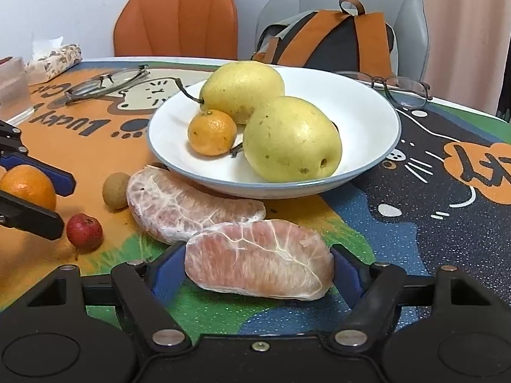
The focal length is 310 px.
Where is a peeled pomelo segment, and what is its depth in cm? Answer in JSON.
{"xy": [268, 258], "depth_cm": 13.5}
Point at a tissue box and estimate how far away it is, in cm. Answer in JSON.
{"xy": [58, 60], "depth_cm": 57.1}
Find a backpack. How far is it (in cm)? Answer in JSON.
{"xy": [326, 40], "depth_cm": 64.5}
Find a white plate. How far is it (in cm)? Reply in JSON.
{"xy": [368, 123], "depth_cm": 25.5}
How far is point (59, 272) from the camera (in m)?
0.080
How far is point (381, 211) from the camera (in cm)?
20.5
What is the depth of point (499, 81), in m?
1.048
